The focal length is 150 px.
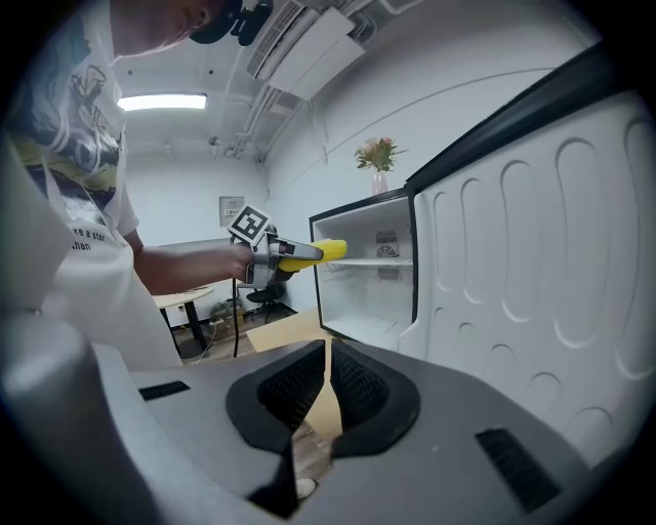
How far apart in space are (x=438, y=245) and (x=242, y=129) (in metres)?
2.931

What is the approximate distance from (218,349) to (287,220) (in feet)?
6.406

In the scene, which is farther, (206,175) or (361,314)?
(206,175)

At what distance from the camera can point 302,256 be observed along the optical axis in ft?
0.993

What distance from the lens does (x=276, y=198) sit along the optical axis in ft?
7.975

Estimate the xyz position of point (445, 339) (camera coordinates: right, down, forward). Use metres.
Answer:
(0.184, 0.122, 0.197)

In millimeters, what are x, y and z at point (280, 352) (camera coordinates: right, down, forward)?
(-30, 55, 85)

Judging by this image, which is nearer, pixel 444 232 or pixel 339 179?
pixel 444 232

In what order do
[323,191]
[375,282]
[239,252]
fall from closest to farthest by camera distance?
[239,252] < [375,282] < [323,191]

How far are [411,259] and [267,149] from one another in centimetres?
307.2

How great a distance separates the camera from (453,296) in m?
0.184

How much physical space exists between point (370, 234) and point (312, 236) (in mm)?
240

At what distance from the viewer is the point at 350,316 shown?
647 millimetres

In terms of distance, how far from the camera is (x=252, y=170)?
2.517 m

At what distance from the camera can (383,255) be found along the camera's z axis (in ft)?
1.901

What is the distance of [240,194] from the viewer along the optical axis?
95.30 inches

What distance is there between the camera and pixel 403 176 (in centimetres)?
93.0
